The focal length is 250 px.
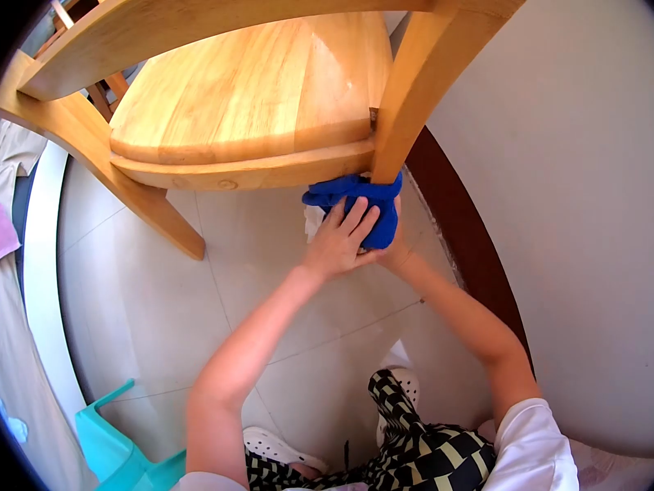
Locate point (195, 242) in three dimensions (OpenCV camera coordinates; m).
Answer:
(-0.319, -0.007, 0.555)

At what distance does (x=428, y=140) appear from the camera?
21.77 inches

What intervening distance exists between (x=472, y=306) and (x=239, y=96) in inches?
16.24

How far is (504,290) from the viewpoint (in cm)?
46.2

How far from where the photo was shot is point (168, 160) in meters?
0.23

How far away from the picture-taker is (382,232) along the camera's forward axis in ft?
1.01

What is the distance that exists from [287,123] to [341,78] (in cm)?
9.5

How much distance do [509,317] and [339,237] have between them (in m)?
0.46

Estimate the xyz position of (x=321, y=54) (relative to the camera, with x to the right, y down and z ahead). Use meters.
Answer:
(-0.013, -0.251, 0.263)

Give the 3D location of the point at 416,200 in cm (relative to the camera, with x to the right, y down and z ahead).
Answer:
(24.9, -12.6, 66.7)

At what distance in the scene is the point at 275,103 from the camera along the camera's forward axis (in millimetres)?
237

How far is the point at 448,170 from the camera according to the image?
0.53 meters

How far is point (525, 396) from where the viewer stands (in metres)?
0.20

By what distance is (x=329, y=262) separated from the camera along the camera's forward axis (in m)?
0.35

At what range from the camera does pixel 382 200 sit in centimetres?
28.1

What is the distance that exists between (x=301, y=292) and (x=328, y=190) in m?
0.14

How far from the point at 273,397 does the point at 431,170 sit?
27.69 inches

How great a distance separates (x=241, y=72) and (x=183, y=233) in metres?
0.37
